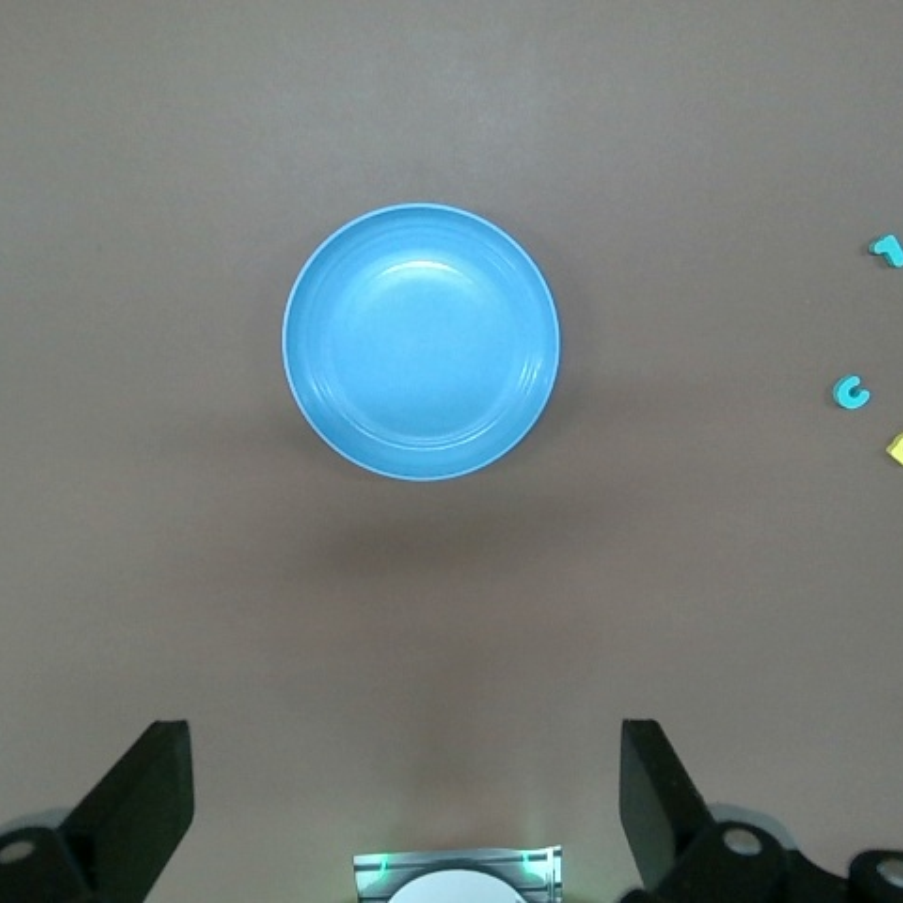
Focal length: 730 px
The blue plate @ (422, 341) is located 40.0 centimeters from the end effector's fingertips.
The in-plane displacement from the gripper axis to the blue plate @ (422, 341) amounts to 1.3 centimeters to the left and 11.6 centimeters up.
